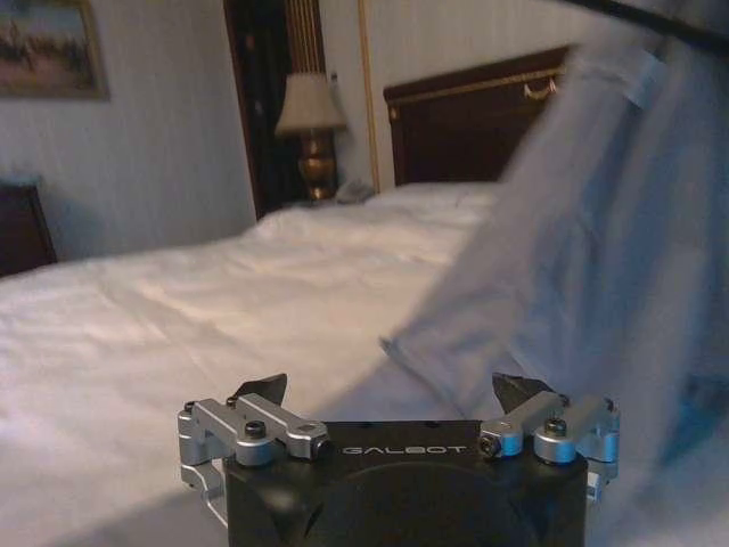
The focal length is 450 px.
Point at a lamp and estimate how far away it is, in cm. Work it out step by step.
Position in the image: (310, 114)
Edge pixels: (302, 176), (318, 73)
Apparent size = sqrt((318 - 302)^2 + (176 - 73)^2) = 104 px
True size: about 59.0 cm
Depth = focal length * true size / apparent size = 450 * 59.0 / 104 = 255.3 cm
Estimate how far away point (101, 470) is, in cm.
43.9
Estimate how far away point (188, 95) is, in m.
3.437
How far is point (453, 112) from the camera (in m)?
2.145
